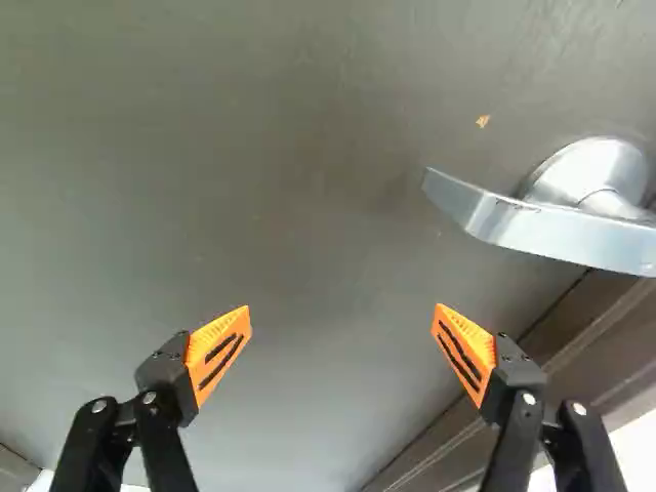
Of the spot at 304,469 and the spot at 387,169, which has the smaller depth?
the spot at 387,169
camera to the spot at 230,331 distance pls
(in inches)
about 6.2 in
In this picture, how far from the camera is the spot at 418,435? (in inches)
about 16.2 in
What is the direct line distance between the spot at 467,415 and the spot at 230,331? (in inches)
about 13.4 in
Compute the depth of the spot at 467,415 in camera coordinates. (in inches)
about 12.8 in
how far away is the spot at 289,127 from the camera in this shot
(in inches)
about 6.0 in
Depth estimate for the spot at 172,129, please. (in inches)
about 6.0 in
